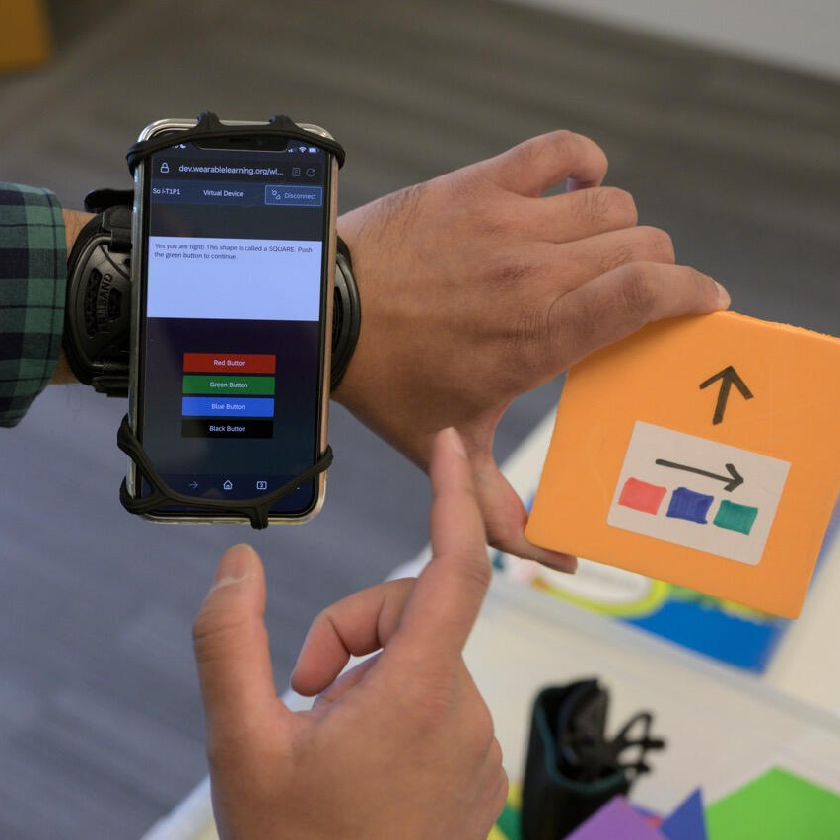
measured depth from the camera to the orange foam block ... 71 centimeters
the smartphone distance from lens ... 73 centimeters
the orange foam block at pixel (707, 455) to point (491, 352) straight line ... 10 centimeters
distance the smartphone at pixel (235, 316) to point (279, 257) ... 3 centimeters
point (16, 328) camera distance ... 75 centimeters
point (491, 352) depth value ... 76 centimeters
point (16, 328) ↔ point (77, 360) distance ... 3 centimeters
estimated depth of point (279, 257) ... 73 centimeters
